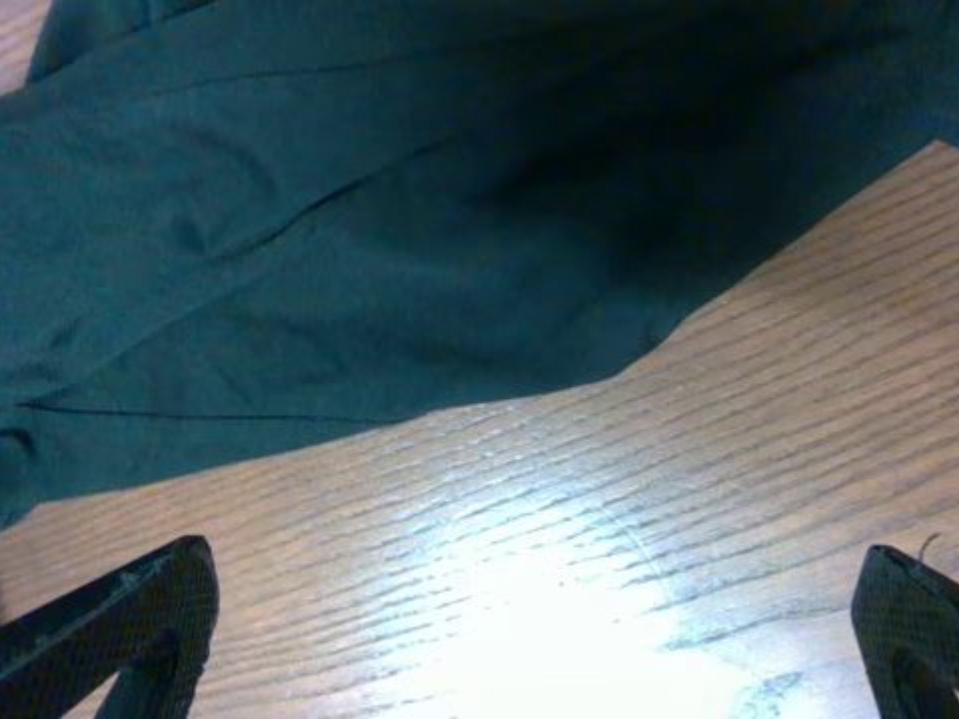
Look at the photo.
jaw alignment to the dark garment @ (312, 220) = 0.071 m left, 0.025 m up
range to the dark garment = 0.204 m
